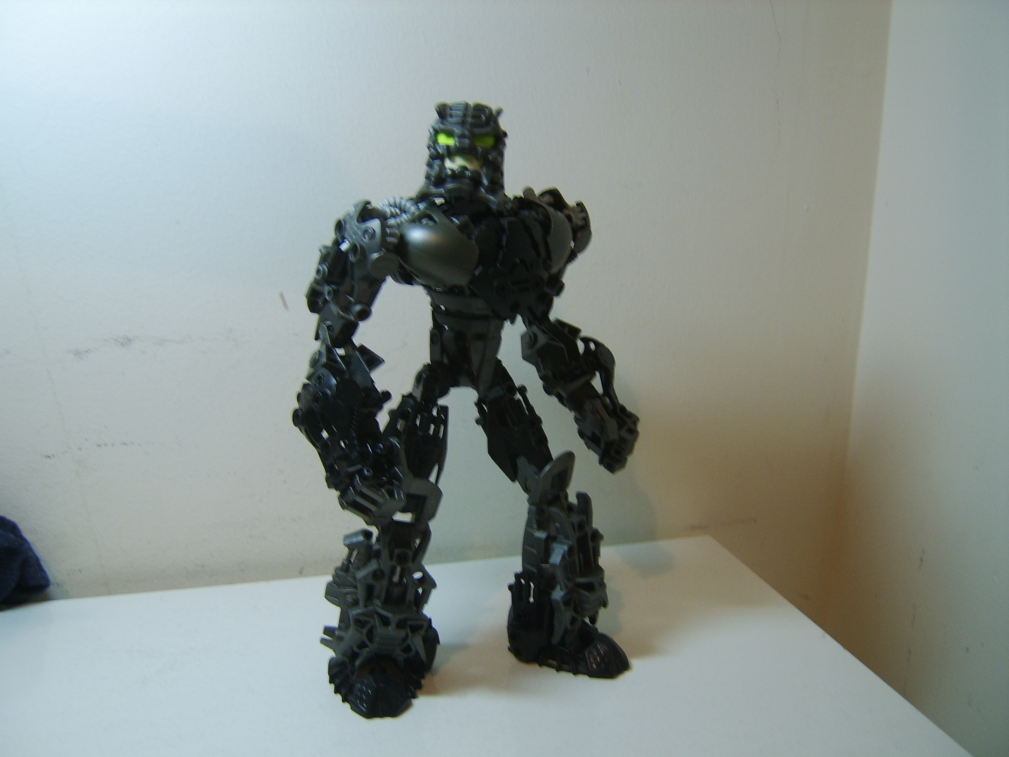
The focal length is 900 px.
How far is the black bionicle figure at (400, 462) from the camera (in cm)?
42.2
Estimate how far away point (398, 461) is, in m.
0.38
